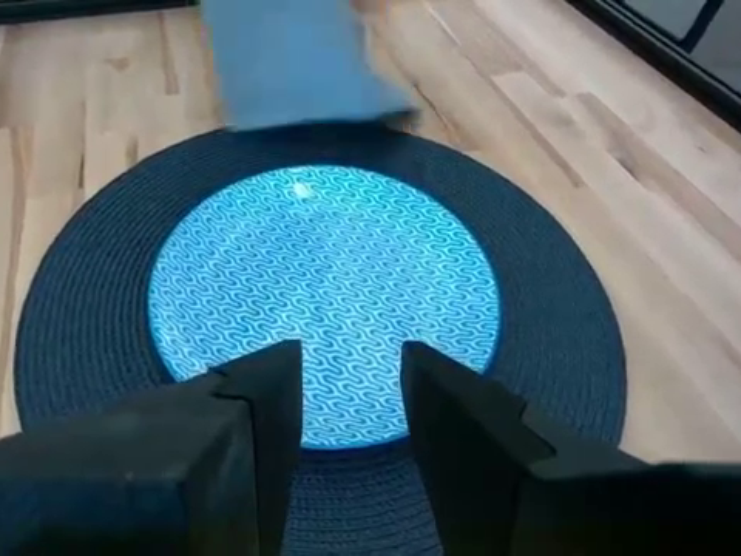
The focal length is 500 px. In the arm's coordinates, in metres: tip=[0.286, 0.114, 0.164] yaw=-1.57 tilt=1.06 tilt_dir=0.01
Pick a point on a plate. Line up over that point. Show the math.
Plate: pixel (320, 288)
Spot straight below the gripper: (336, 545)
Error right in the picture ≈ -0.005 m
Error up in the picture ≈ 0.144 m
Picture right, in the arm's axes = (cos(yaw), sin(yaw)) = (cos(-1.57), sin(-1.57)) = (0.001, -1.000)
Picture up, in the arm's axes = (-sin(yaw), cos(yaw)) = (1.000, 0.001)
Move = error right × picture right + error up × picture up = -0.005 × (0.001, -1.000) + 0.144 × (1.000, 0.001) = (0.144, 0.005) m
New position = tip + move = (0.286, 0.114) + (0.144, 0.005) = (0.430, 0.119) m
Distance to move = √(0.144² + 0.005²) = 0.144 m
Lined up to begin with (within 0.02 m)? 0.144 ≥ 0.02, so no
